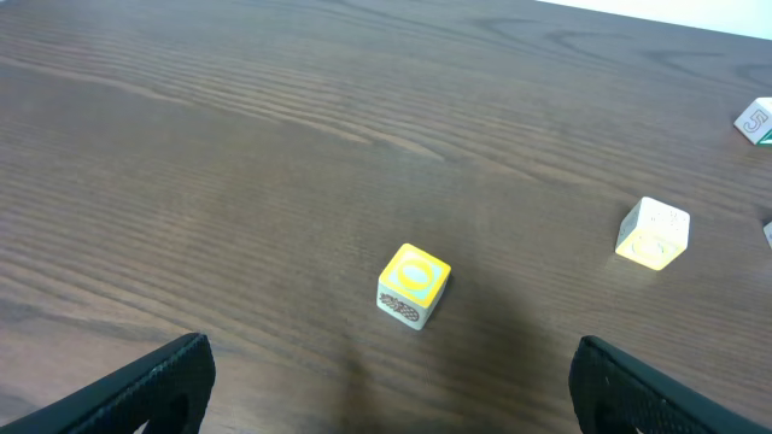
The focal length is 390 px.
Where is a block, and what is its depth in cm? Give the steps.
Location: (414, 276)
Edges: (393, 315), (428, 255)
Size in the image = sqrt((428 - 393)**2 + (315 - 255)**2) = 69 px
Physical size ~ 4.0 cm
Distance from the camera = focal length * physical size / size in the image = 390 * 4.0 / 69 = 22.6 cm
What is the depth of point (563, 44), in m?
0.444
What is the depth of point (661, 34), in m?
0.475
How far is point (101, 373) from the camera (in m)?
0.196
